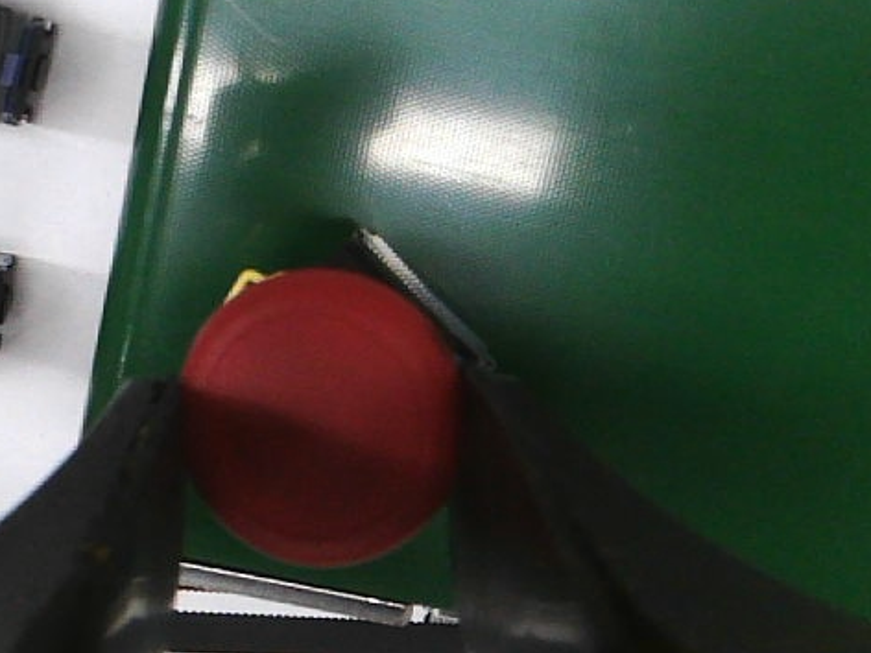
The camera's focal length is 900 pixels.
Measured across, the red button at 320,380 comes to 0.037m.
